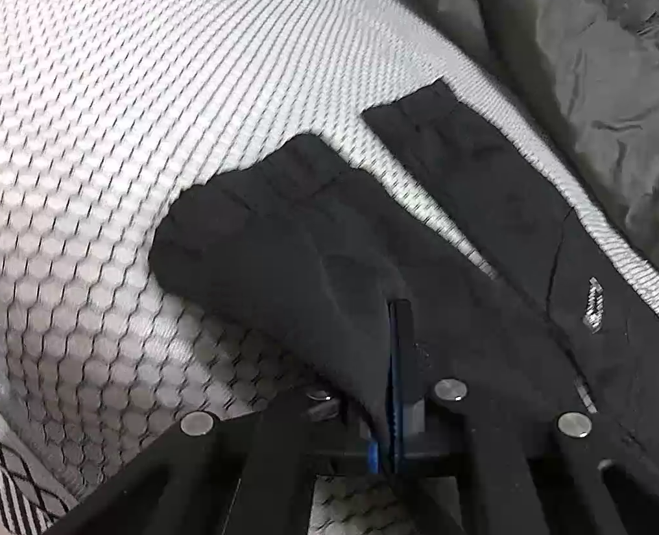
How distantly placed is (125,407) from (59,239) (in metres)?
0.074

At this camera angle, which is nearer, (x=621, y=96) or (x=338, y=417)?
(x=338, y=417)

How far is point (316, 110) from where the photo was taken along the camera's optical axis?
0.268 metres

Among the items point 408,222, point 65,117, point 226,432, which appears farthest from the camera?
point 408,222

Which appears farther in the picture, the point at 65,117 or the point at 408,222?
the point at 408,222

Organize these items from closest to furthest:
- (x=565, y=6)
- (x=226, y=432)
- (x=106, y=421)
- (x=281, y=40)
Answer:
1. (x=226, y=432)
2. (x=106, y=421)
3. (x=281, y=40)
4. (x=565, y=6)

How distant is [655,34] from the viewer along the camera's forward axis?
1.701 feet

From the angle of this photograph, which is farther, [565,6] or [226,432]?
[565,6]

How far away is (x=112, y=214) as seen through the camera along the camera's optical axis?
0.543ft

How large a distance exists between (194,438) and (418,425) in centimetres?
4.5

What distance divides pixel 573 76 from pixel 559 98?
0.040 metres

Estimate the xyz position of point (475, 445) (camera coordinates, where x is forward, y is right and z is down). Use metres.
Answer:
(0.065, 0.025, 0.033)

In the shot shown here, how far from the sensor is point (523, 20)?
41.5 cm

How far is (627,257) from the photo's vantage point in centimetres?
44.9

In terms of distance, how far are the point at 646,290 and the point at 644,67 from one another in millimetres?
351

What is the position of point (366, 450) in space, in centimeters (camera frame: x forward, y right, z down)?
(7.3, 0.6, 3.6)

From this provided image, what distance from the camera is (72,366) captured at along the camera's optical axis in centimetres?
12.9

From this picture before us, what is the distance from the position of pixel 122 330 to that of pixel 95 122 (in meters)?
0.112

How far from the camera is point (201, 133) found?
0.214m

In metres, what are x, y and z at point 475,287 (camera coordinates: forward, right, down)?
(0.237, 0.089, 0.014)

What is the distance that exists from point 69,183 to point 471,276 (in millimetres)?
231

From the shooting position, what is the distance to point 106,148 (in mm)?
176

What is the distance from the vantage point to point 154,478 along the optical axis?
6.1 centimetres
